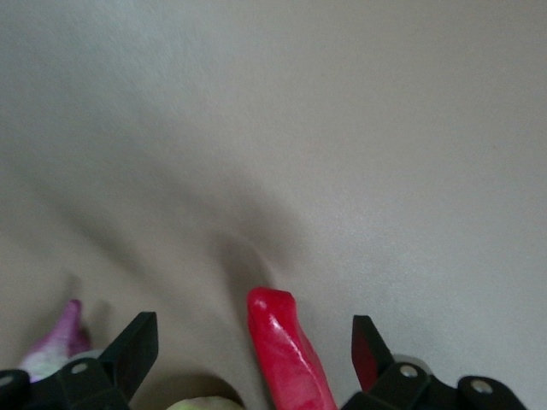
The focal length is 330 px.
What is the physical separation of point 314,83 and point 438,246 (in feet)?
0.42

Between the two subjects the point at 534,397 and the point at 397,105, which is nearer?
the point at 397,105

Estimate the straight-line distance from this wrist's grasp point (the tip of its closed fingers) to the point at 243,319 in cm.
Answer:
4.6

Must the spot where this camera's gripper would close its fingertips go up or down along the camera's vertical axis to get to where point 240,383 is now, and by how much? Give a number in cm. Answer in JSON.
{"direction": "down", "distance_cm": 5.2}

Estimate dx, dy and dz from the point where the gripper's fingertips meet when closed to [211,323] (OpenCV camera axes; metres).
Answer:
(-0.030, 0.010, 0.043)

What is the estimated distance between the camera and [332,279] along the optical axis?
0.21 m

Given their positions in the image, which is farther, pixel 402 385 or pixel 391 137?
pixel 391 137

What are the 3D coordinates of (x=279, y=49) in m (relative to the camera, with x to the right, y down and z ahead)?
(0.002, -0.091, 0.189)

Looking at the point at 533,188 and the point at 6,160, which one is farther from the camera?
the point at 533,188

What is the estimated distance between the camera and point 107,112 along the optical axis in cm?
18.6

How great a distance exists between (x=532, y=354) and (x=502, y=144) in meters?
0.15

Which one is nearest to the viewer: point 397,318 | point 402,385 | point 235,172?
point 402,385

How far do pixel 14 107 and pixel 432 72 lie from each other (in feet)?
0.79

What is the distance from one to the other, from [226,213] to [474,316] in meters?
0.18

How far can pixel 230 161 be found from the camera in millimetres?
195

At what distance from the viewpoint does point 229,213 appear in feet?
0.65

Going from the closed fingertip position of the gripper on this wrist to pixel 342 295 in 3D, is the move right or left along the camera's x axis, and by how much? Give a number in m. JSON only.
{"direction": "right", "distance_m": 0.053}

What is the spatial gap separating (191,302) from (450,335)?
0.568 ft

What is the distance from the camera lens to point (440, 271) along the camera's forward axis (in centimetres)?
21.5

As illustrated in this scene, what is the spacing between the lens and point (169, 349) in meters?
0.21

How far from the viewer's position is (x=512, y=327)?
0.737ft

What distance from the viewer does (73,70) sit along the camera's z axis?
0.18m

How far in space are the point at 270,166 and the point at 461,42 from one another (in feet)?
0.45

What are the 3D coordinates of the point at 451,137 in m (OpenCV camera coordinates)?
(0.108, -0.044, 0.203)

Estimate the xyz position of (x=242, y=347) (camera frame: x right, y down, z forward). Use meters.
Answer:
(-0.022, 0.089, 0.211)

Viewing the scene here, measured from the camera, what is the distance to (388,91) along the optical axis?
0.645 feet

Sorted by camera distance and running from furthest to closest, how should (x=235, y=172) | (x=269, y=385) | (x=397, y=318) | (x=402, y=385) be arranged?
(x=397, y=318), (x=235, y=172), (x=269, y=385), (x=402, y=385)
